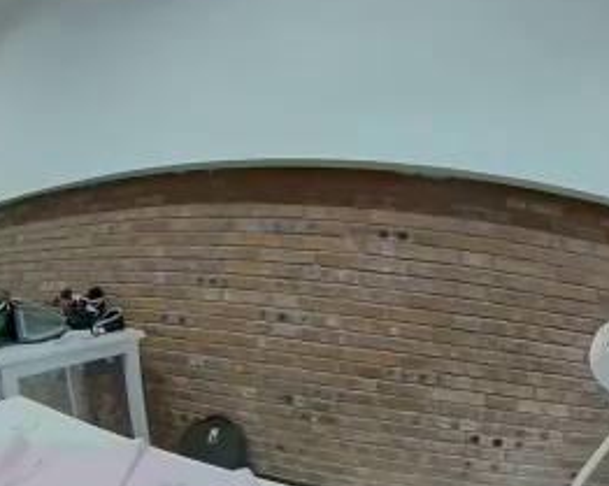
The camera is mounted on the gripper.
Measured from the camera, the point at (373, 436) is 1259 millimeters away.
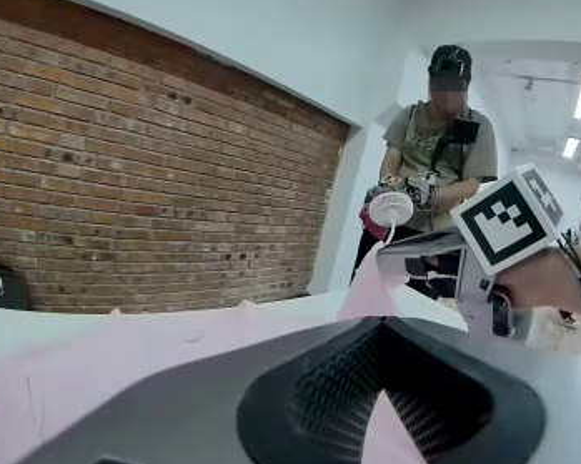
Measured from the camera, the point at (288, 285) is 1870 millimeters away.
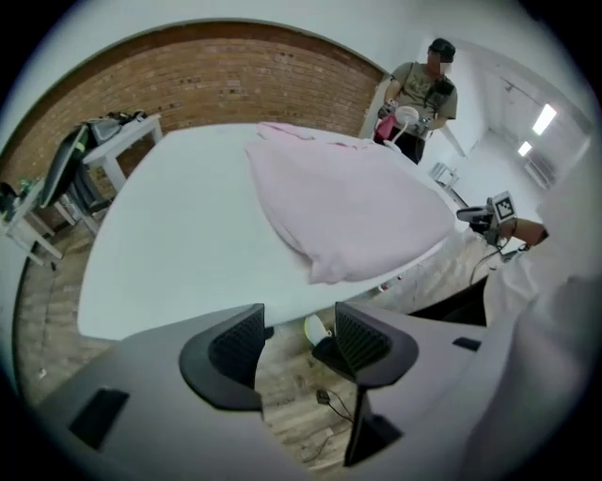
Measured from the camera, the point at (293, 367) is 598 millimeters away.
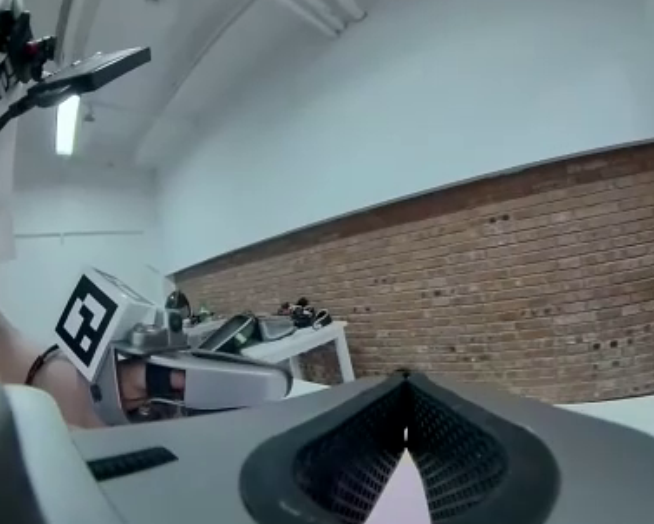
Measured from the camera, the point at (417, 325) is 1504 millimeters away.
